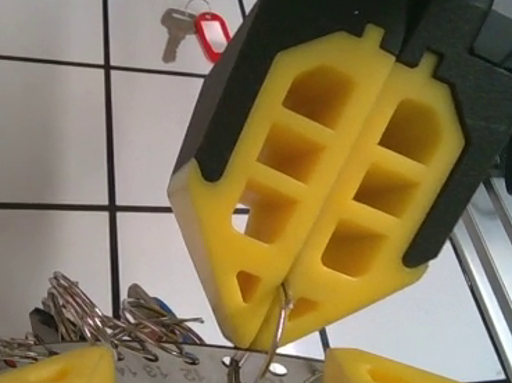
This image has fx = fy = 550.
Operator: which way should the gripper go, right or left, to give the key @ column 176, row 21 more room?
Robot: right
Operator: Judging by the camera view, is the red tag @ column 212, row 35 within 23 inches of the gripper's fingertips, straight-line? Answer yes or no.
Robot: yes
